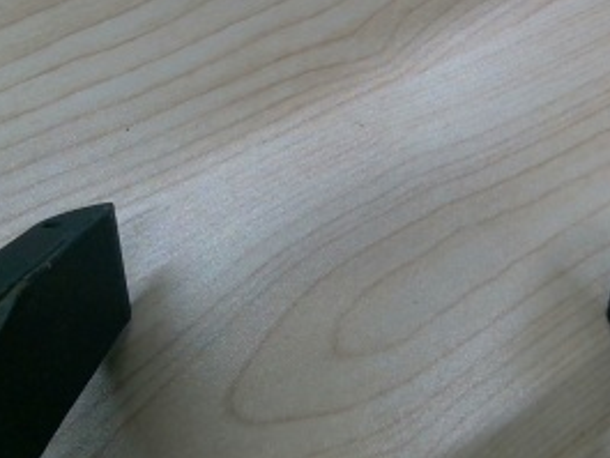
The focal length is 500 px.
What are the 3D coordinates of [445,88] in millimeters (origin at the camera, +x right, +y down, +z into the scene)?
(22, -22, 79)

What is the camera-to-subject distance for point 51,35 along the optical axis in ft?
0.277

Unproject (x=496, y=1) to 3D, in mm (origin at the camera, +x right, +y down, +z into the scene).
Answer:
(34, -40, 85)

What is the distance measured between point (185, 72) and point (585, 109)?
2.53 inches

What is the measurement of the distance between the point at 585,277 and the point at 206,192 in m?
0.055

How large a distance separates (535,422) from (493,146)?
0.039 metres

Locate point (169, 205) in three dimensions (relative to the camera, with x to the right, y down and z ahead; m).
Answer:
(-0.019, -0.003, 0.072)

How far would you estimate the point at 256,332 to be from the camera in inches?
2.57

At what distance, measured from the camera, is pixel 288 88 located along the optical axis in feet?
0.260

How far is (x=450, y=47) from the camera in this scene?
0.268 feet

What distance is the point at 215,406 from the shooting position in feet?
0.204

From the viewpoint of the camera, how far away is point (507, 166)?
73 mm

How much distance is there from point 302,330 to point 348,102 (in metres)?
0.036

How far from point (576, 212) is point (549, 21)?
0.118 feet

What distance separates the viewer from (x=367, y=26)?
8.4 centimetres

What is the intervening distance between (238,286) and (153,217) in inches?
0.64

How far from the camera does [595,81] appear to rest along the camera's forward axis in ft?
0.258

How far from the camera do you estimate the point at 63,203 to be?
73 mm
